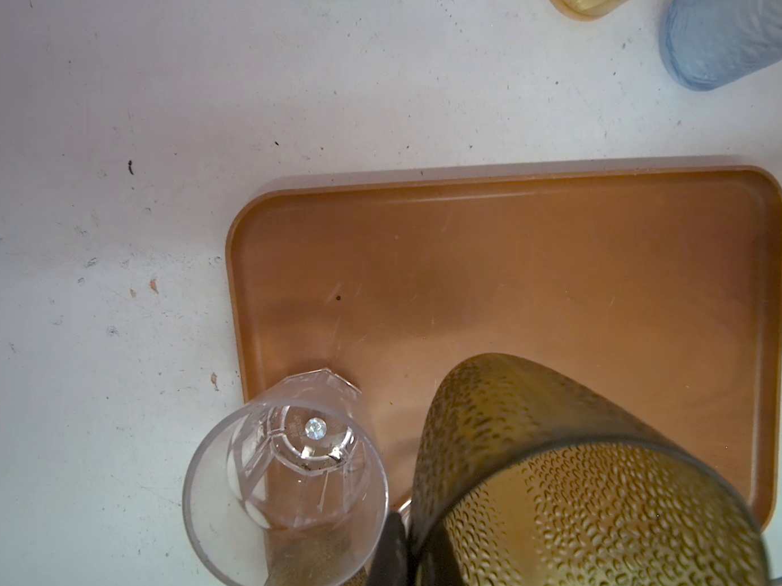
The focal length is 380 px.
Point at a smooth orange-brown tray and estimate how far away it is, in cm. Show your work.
Location: (616, 278)
Endpoints: (235, 326), (780, 346)
Size in pixels = sqrt((780 - 235)**2 + (346 - 326)**2) = 545 px
Real size ~ 38.8 cm
Depth = focal length * real size / size in pixels = 380 * 38.8 / 545 = 27.1 cm
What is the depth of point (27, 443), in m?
0.225
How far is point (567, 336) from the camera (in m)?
0.264
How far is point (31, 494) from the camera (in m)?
0.228
